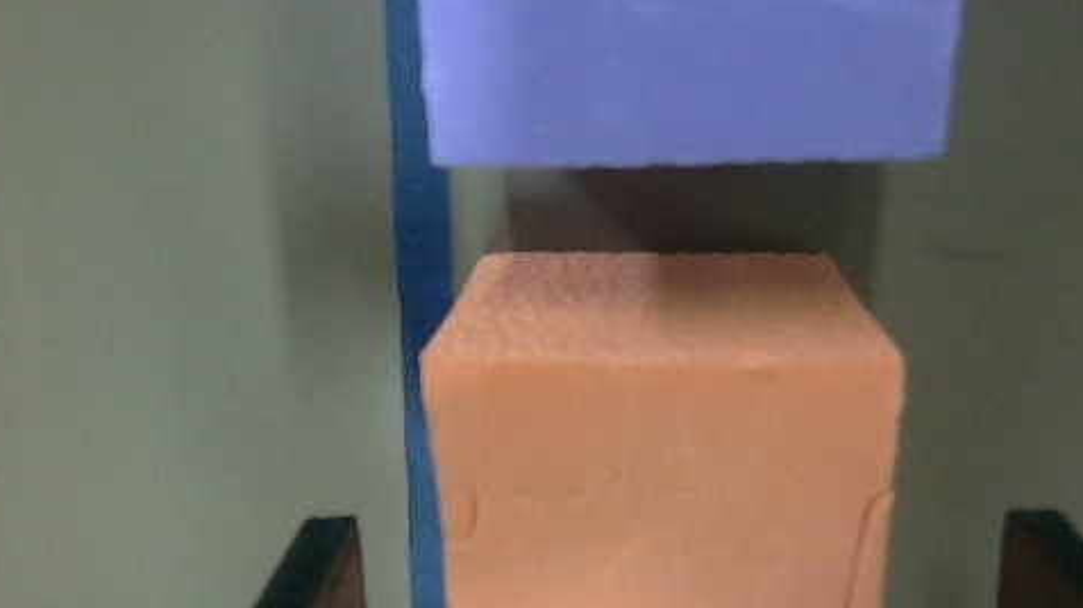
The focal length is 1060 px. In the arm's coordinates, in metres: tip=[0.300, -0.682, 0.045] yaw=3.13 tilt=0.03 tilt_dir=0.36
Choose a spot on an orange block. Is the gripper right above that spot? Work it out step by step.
Orange block: at (664, 432)
Spot straight below the gripper: (680, 538)
Offset right in the picture ≈ -0.002 m
Offset up in the picture ≈ 0.026 m
Picture right, in the arm's axes = (cos(yaw), sin(yaw)) = (cos(3.13), sin(3.13)) = (-1.000, 0.012)
Picture up, in the arm's axes = (-sin(yaw), cos(yaw)) = (-0.012, -1.000)
Move = offset right × picture right + offset up × picture up = -0.002 × (-1.000, 0.012) + 0.026 × (-0.012, -1.000) = (0.002, -0.026) m
Target = tip + move = (0.300, -0.682) + (0.002, -0.026) = (0.302, -0.708) m
Length of the move = √(0.002² + (-0.026)²) = 0.026 m
Lined up (within 0.02 m)? 0.026 ≥ 0.02, so no
